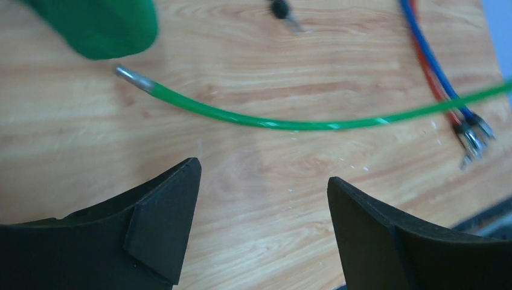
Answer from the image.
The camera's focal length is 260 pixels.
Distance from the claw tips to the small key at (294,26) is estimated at 29.6 cm.
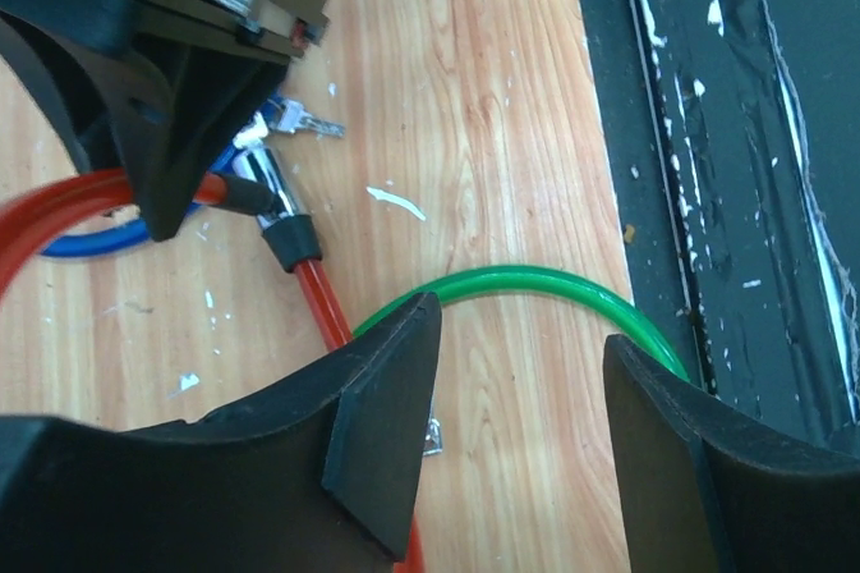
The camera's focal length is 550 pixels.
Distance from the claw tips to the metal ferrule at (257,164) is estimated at 18.4 cm.
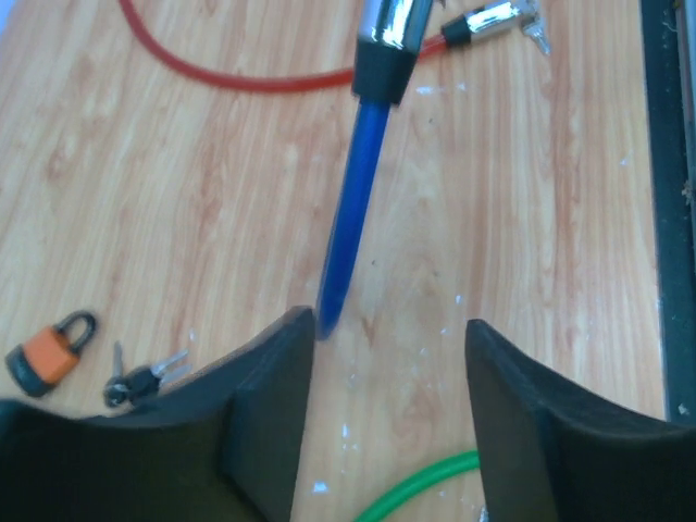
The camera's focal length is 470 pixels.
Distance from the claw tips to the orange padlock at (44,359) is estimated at 37.2 cm.
